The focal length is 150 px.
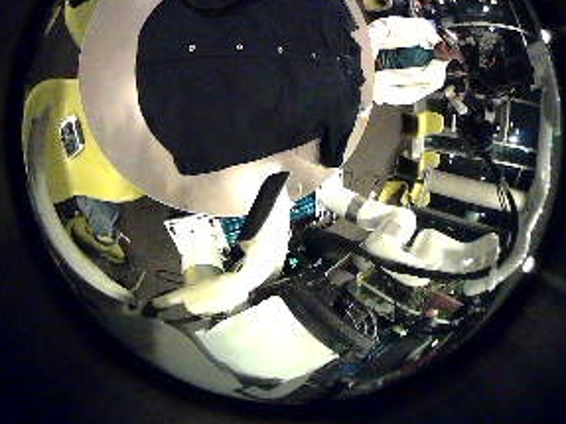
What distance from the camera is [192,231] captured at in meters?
0.373

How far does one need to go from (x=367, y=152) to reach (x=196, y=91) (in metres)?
2.071

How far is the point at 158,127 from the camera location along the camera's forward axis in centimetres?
18.1

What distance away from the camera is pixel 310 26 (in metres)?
0.151

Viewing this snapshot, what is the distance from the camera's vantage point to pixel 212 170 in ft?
0.864

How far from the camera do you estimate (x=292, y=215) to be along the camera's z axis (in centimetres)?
54.1

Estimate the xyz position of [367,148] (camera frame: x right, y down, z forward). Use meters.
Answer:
(1.129, -0.728, 1.674)

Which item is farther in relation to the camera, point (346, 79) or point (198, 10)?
point (346, 79)

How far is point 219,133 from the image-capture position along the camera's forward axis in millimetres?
234

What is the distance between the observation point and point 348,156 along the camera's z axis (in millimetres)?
444

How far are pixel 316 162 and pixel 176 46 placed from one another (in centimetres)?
41.6

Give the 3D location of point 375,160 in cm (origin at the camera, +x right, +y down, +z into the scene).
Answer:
(137.6, -63.1, 190.4)

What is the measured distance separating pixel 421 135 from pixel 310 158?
296.0 centimetres

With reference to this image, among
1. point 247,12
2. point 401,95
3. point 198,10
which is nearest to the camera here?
point 198,10

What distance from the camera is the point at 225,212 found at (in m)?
0.339

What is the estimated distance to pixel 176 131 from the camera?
19.9 cm

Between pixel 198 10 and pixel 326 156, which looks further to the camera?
pixel 326 156

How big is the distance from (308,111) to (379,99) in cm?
67.6

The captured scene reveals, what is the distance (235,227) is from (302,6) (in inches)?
24.64

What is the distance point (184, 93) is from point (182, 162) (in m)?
0.121

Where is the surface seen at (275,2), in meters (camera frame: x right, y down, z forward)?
(-0.029, -0.403, 0.092)

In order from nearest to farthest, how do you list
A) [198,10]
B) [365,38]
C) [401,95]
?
[198,10] → [365,38] → [401,95]
